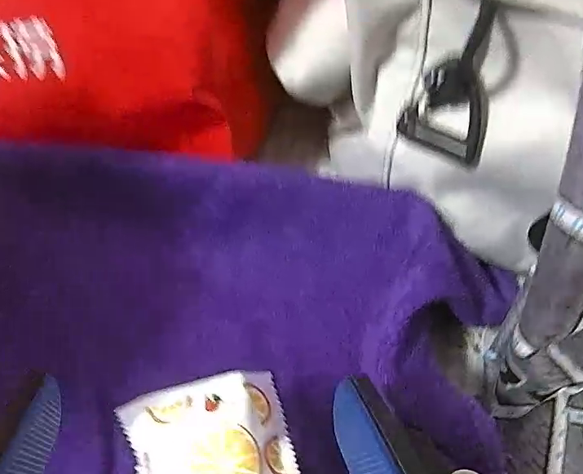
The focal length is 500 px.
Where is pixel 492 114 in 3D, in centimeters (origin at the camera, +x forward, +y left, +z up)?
(17.0, -7.5, 4.4)

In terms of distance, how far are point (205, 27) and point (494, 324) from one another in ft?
0.529

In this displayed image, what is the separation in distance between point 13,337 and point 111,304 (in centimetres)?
4.9

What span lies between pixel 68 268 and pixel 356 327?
0.133 m

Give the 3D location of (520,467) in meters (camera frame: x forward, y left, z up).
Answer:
(0.137, -0.076, -0.071)

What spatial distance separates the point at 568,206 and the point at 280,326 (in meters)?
0.116

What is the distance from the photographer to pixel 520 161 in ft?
0.563

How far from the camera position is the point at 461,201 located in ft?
0.624

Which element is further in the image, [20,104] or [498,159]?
[20,104]

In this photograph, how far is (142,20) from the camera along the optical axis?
0.556ft

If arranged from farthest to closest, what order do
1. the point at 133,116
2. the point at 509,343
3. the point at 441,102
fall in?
the point at 133,116, the point at 441,102, the point at 509,343

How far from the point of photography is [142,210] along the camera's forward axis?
22.0 centimetres

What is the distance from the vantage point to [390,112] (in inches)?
7.56

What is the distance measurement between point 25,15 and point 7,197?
10.1 cm

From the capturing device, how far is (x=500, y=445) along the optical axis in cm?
12.8

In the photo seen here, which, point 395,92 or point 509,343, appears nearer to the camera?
point 509,343

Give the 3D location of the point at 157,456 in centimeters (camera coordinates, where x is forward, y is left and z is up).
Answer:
(16.4, 4.6, -7.9)

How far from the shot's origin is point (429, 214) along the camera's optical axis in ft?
0.622

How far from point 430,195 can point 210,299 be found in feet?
0.325

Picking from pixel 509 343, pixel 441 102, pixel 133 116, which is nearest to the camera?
pixel 509 343

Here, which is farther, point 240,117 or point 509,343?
point 240,117

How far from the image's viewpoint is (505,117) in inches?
6.61

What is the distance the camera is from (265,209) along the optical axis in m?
0.208
